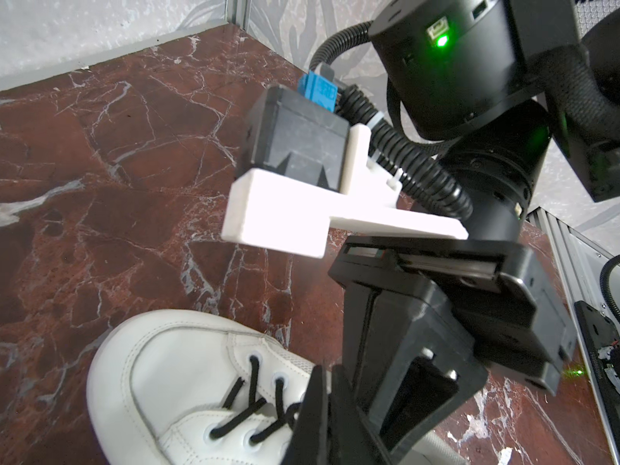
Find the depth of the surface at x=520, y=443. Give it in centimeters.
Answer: 23.8
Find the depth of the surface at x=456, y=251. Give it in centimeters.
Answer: 9.9
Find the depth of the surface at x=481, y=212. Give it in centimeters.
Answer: 11.6
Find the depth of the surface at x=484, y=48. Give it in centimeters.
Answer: 10.0
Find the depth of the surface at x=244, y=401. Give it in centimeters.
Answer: 14.8
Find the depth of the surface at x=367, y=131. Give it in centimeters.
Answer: 8.8
